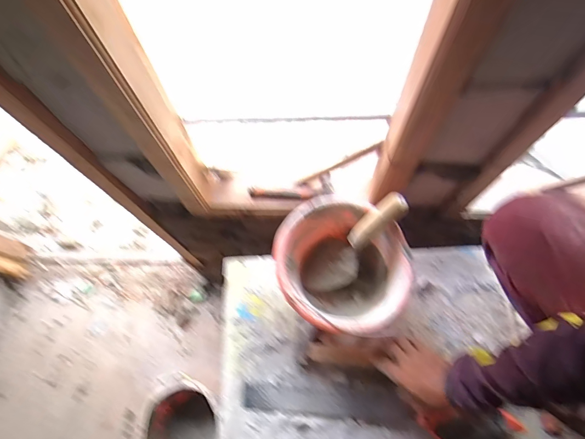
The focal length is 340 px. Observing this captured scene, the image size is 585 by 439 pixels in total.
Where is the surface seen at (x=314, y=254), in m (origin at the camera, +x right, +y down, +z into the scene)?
(0.049, 0.076, 0.730)

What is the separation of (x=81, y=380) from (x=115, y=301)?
1.106ft

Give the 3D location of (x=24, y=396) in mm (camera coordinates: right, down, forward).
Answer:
(-1124, 744, 1424)

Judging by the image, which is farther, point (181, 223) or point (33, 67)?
point (181, 223)

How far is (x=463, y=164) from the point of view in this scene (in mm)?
657

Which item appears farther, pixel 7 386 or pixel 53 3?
pixel 7 386

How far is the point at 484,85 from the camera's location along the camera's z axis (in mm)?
477

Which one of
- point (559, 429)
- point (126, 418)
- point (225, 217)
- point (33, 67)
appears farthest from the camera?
point (126, 418)

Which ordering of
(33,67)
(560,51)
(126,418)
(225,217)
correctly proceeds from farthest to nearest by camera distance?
1. (126,418)
2. (225,217)
3. (33,67)
4. (560,51)

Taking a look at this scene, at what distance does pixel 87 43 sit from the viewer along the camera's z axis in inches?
15.93

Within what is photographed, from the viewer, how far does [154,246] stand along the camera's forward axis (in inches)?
62.67

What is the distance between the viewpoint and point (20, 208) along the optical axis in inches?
68.28

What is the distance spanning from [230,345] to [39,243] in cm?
144.0

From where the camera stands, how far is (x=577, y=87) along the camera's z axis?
1.506 feet

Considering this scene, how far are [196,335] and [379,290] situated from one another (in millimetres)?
1050

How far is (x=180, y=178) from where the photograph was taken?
709 mm

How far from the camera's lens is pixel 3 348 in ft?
4.995

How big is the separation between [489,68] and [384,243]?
33.9cm

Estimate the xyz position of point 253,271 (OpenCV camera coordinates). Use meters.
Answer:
(-0.089, 0.119, 0.767)

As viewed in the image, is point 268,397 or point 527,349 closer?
point 527,349

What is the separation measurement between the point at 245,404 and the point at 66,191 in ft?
5.168

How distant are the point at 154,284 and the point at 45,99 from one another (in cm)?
115.7

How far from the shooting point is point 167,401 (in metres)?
1.259
